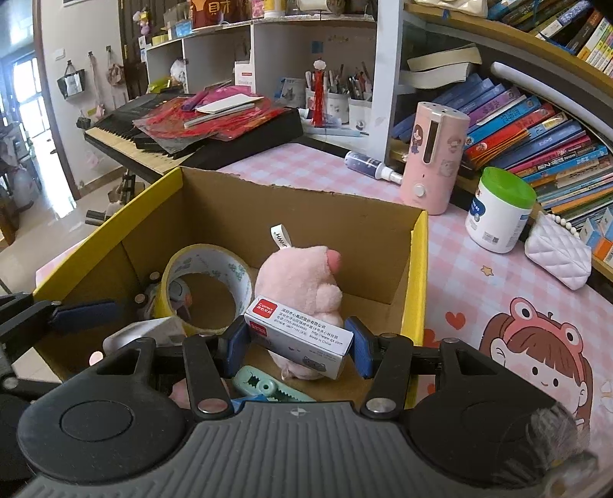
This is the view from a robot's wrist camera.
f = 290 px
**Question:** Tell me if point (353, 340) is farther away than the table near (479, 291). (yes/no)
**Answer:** No

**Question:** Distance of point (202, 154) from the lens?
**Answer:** 51.0 cm

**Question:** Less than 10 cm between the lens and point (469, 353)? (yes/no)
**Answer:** Yes

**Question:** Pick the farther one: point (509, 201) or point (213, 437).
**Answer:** Point (509, 201)

